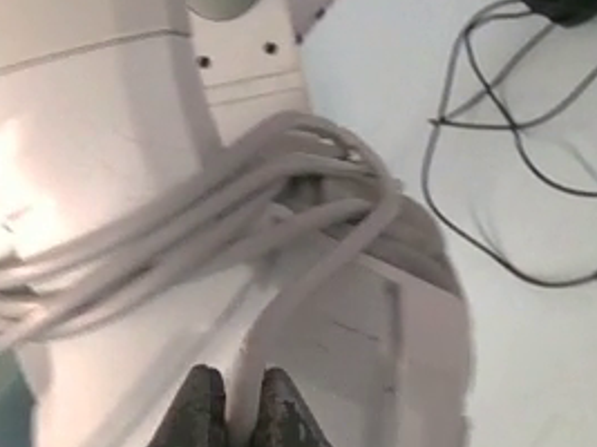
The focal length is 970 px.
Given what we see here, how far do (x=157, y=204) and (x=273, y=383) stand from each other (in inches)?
1.89

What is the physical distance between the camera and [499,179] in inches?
22.31

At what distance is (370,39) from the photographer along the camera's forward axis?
71.9cm

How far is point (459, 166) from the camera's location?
0.597 meters

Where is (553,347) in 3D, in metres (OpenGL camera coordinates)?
(0.129, -0.064, -0.497)

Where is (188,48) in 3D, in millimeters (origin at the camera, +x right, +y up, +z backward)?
(-20, 31, -174)

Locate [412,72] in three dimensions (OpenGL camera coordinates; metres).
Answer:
(0.076, 0.102, -0.668)

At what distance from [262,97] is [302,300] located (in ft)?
0.397

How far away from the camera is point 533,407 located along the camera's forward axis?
49.3 centimetres

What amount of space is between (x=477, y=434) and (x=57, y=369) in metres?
0.377

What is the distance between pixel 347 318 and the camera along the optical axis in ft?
0.616

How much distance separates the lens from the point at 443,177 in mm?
605

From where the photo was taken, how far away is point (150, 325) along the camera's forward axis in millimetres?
168

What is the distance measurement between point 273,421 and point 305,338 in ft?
0.223

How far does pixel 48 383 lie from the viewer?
17.6cm

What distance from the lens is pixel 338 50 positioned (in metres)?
0.747
